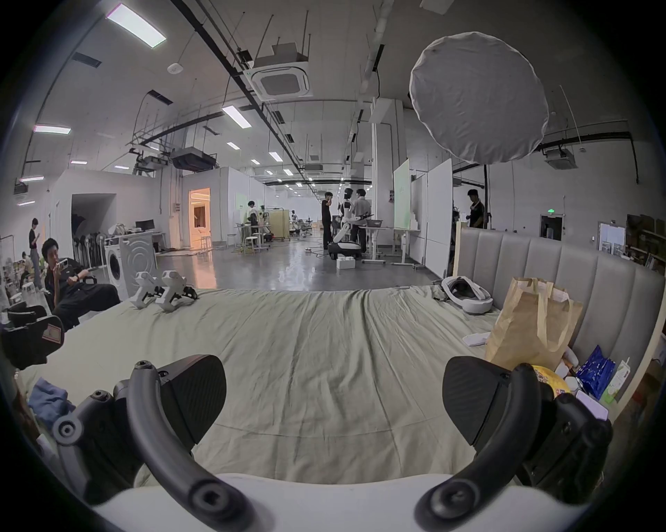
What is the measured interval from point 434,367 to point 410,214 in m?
3.688

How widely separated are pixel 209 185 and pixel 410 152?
739.1cm

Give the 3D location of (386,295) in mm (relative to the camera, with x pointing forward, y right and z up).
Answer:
(953, 264, -145)

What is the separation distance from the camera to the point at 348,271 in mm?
3481

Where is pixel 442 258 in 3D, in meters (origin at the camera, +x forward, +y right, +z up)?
(2.692, 1.649, 0.116)

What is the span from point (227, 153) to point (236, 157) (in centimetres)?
38.4

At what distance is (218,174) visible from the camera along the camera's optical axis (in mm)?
5948

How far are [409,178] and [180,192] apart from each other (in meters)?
7.857

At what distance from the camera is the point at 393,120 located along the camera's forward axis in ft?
16.764

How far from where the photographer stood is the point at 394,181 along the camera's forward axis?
4.362 m

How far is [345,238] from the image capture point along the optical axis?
4520mm

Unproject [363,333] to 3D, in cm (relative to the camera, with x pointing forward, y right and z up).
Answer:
(62.5, 10.1, -22.0)

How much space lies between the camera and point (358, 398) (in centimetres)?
36.1

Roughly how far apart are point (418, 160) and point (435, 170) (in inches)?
163.61

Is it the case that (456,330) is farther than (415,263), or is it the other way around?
(415,263)

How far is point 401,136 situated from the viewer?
5.260 m

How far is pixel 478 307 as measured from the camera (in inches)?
26.04

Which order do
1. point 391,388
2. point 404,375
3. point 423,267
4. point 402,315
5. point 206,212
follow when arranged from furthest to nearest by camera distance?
1. point 206,212
2. point 423,267
3. point 402,315
4. point 404,375
5. point 391,388

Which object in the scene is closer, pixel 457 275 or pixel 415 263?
pixel 457 275

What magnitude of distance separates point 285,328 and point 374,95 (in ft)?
21.965

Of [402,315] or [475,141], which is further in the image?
[475,141]

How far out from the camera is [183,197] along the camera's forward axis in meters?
5.899

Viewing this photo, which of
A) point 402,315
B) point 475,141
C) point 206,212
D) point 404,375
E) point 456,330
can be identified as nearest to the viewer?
point 404,375
